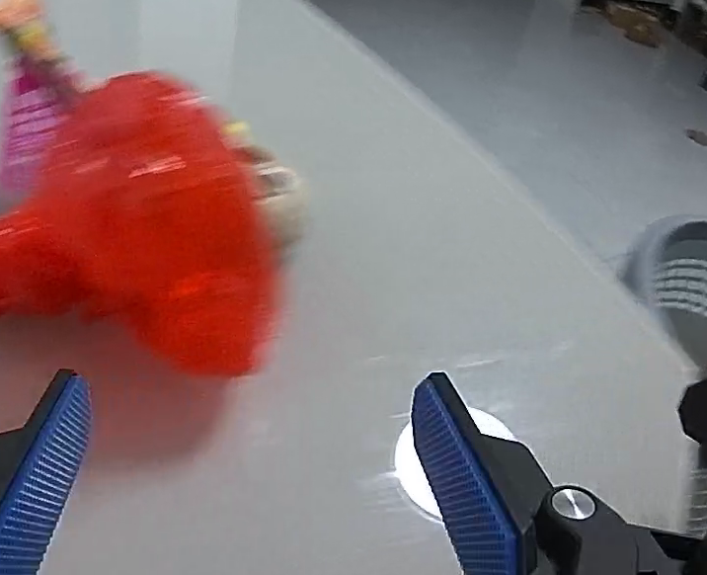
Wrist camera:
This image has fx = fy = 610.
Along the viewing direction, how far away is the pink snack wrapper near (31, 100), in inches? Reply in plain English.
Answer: The depth is 9.9 inches.
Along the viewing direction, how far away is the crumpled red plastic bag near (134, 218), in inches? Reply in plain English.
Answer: The depth is 6.6 inches.
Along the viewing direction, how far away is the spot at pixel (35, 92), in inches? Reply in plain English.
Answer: The depth is 9.7 inches.
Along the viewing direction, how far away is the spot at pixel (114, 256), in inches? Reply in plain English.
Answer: The depth is 6.9 inches.
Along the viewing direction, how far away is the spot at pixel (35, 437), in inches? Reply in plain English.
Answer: The depth is 3.4 inches.
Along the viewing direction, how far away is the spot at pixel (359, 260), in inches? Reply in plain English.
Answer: The depth is 11.7 inches.
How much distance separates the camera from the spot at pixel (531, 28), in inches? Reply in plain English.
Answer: 111.9 inches from the camera.
